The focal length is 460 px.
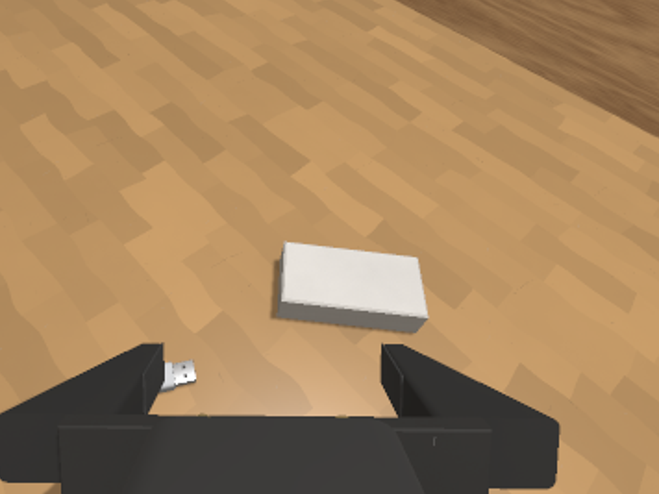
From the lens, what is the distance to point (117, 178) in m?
0.329

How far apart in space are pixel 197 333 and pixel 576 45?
1.737 feet

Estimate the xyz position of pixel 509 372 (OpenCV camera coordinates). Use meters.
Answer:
(0.108, 0.076, 0.313)

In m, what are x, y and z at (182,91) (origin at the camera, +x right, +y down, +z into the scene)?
(-0.140, -0.148, 0.404)

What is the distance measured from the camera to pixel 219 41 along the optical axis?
0.465m

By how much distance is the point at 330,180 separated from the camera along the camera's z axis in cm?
37.8

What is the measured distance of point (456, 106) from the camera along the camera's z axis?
47.8cm

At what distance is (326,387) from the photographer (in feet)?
0.911

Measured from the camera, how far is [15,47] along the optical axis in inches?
15.42

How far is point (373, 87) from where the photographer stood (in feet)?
1.538

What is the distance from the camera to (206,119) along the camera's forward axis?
0.389m
